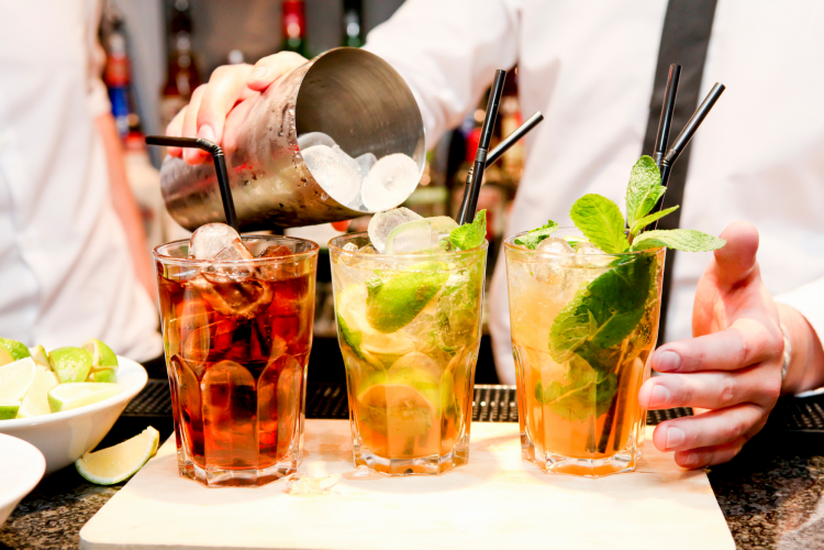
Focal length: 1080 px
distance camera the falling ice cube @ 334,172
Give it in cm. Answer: 57.0 cm from the camera.
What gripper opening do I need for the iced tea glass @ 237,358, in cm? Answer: 6.9 cm wide.
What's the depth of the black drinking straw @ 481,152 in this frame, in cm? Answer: Somewhere near 54.6 cm.
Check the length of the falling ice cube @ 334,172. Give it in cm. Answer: My estimate is 3.6 cm.
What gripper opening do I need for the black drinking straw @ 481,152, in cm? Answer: 0.6 cm, roughly.
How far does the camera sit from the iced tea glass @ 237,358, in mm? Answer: Maybe 520 mm.
